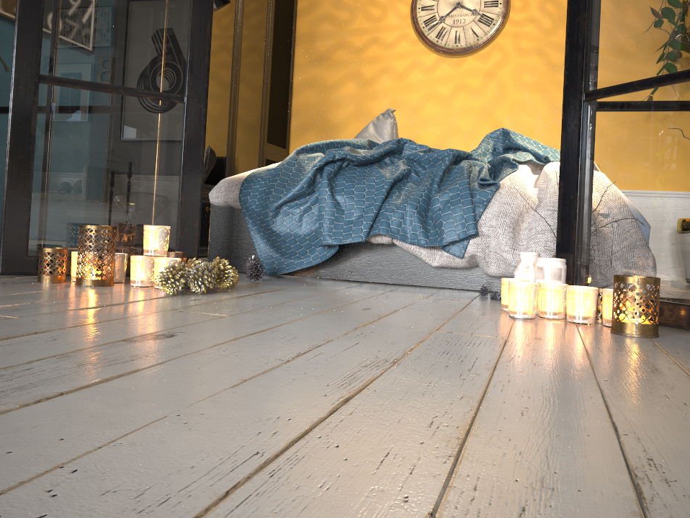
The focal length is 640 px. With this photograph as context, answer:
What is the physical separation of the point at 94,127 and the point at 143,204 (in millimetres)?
308

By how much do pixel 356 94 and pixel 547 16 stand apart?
1504 millimetres

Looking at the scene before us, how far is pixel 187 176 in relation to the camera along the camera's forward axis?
2309mm

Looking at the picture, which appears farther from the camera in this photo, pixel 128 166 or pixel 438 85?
pixel 438 85

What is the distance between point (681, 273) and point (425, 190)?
1.13 m

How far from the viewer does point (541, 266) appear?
1843mm

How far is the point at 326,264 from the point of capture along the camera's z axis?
108 inches

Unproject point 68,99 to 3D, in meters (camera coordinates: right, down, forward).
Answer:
(-0.93, -0.53, 2.11)

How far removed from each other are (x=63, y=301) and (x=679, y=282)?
155cm

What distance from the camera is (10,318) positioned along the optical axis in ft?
4.30

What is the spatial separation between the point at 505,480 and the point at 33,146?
197 centimetres

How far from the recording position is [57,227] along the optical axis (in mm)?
2130

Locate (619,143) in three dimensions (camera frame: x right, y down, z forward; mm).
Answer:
(780, -328, 1792)

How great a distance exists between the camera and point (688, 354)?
132 cm

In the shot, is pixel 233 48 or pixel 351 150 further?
pixel 233 48

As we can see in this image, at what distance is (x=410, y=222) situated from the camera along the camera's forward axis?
250cm

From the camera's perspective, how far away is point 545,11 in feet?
14.7

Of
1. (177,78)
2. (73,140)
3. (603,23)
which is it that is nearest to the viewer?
(603,23)

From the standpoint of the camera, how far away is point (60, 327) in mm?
1225

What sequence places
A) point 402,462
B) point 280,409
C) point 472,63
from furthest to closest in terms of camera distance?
point 472,63 > point 280,409 > point 402,462

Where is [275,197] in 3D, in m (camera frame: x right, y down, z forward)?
(-0.29, -0.26, 2.67)

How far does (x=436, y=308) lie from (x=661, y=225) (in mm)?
646

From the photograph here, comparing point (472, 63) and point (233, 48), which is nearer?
point (233, 48)
